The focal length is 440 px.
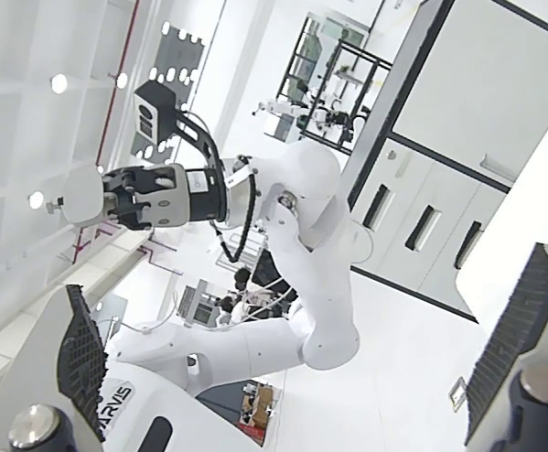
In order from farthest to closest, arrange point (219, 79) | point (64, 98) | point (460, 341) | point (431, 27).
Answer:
point (219, 79) → point (64, 98) → point (460, 341) → point (431, 27)

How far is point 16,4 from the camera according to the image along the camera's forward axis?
3.995 metres

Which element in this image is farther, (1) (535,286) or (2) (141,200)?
(2) (141,200)

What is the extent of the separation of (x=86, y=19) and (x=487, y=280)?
5214mm

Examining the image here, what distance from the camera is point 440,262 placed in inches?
48.20

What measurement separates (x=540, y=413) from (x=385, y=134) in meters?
1.086

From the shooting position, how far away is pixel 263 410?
16.840 ft

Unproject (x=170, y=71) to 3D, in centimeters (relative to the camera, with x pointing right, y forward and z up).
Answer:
(-138.4, 606.9, 196.9)

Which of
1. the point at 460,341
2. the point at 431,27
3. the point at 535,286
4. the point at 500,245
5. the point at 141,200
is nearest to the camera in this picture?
the point at 535,286

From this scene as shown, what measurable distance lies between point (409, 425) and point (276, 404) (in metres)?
2.816

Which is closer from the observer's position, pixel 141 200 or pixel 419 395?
pixel 141 200

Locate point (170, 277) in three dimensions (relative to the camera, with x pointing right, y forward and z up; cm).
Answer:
(-146.3, 616.1, -75.8)

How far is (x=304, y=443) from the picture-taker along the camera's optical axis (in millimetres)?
4020

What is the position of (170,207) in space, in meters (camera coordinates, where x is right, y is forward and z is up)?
(-0.106, 0.453, 0.015)

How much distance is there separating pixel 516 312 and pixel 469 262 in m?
0.840

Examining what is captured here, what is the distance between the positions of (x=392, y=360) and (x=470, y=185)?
8.569ft

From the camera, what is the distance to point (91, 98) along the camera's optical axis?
5.479 m

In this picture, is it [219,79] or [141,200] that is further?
[219,79]

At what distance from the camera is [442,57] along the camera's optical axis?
104.0 centimetres

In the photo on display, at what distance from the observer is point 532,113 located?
3.440ft

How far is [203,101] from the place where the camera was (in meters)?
6.103

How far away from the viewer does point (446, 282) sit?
4.061 ft

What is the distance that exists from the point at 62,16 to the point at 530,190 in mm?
4969
